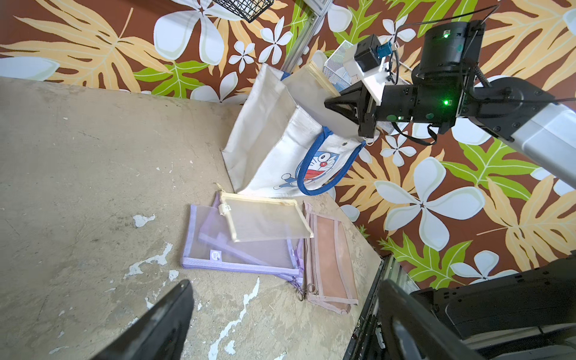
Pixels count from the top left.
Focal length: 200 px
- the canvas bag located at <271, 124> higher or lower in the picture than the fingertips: higher
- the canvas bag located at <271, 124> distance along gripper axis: 0.353 m
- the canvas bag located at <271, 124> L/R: left
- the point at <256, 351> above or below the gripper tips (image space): below
